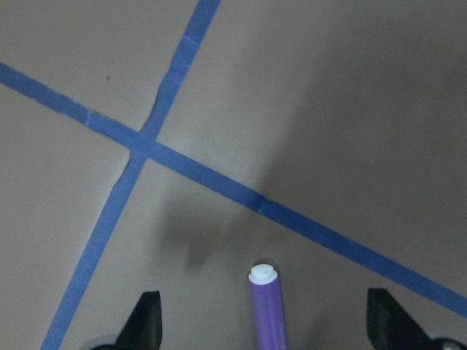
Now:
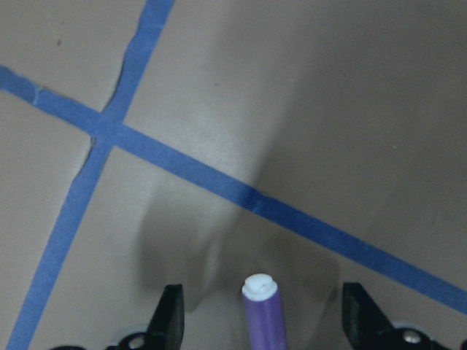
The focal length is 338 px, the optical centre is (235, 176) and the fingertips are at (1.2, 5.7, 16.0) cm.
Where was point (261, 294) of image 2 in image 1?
[264, 279]
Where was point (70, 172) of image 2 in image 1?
[112, 179]
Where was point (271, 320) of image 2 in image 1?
[271, 301]
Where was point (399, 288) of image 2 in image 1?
[379, 279]
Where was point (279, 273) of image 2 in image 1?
[279, 263]
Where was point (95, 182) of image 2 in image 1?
[132, 187]
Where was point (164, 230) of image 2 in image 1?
[186, 226]
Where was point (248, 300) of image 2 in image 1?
[253, 284]
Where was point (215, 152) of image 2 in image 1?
[228, 164]
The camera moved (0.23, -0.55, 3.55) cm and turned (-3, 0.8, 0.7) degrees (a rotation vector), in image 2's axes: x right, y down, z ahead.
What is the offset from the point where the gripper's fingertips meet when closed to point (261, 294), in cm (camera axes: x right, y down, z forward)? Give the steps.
Match in image 1: (264, 279)
Lens distortion: small
Corrected for the turn = (264, 279) rotated by (3, -0.8, -0.7) degrees = (260, 260)
Disparity in y = 260 - 294 = -34 px
Pixels from centre = 260 - 176 = 84 px
Depth = (focal length * move down - pixels from centre * move ahead) / disparity = (338 * (-0.55) - 84 * 3.55) / (-34) = (-185.9 - 298.2) / (-34) = -484.1 / (-34) = 14.2 cm
Right of the camera = (x - centre x) * depth / focal length = (261 - 235) * 14.2 / 338 = 1.1 cm
Down from the camera = (y - centre y) * depth / focal length = (294 - 176) * 14.2 / 338 = 5.0 cm
From the fingertips = (right, down, depth) - fingertips = (1.1, 5.0, 14.2) - (1.2, 5.7, 16.0) = (-0.1, -0.7, -1.8) cm
Between the fingers? maybe
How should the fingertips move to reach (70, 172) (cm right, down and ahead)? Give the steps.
Match in image 1: (112, 179)
Lens distortion: small
Corrected for the turn = (112, 179) rotated by (3, -0.8, -0.7) degrees = (106, 163)
Disparity in x = 106 - 70 = 36 px
Pixels from centre = 106 - 235 = -129 px
Depth = (focal length * move right - pixels from centre * move ahead) / disparity = (338 * 0.23 - (-129) * 3.55) / 36 = (77.74 - (-457.95)) / 36 = 535.69 / 36 = 14.9 cm
Right of the camera = (x - centre x) * depth / focal length = (70 - 235) * 14.9 / 338 = -7.3 cm
Down from the camera = (y - centre y) * depth / focal length = (172 - 176) * 14.9 / 338 = -0.2 cm
From the fingertips = (right, down, depth) - fingertips = (-7.3, -0.2, 14.9) - (1.2, 5.7, 16.0) = (-8.5, -5.9, -1.1) cm
Between the fingers? no
